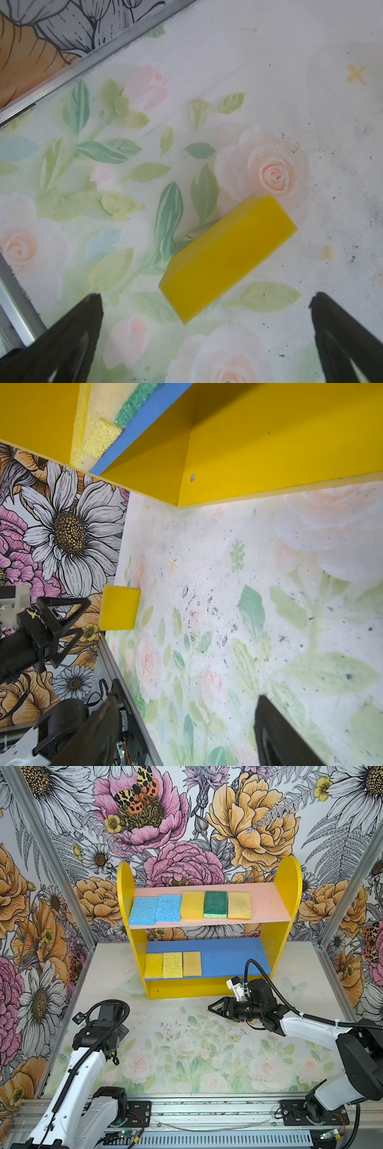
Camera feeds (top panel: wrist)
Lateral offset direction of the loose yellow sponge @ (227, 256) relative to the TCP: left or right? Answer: right
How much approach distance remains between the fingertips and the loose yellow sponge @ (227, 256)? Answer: about 3.4 centimeters
